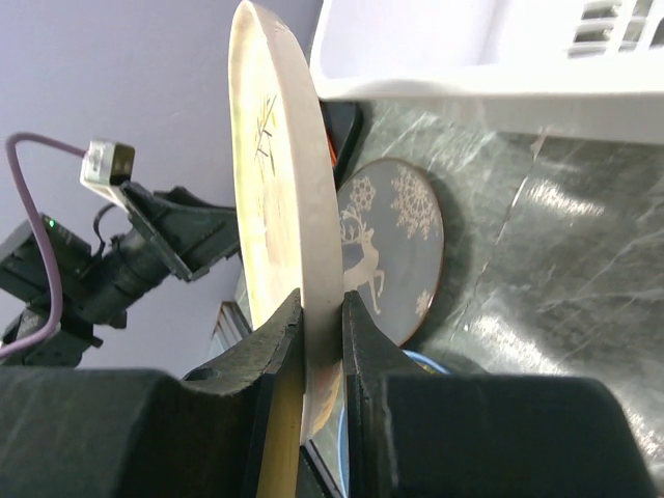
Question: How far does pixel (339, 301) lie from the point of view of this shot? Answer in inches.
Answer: 4.8in

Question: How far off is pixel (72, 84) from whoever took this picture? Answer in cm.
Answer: 59.6cm

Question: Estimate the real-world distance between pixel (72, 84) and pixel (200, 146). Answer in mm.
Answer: 202mm

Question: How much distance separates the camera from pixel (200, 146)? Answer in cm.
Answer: 71.3cm

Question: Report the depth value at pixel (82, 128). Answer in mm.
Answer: 621mm

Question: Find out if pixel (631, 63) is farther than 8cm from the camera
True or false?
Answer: true

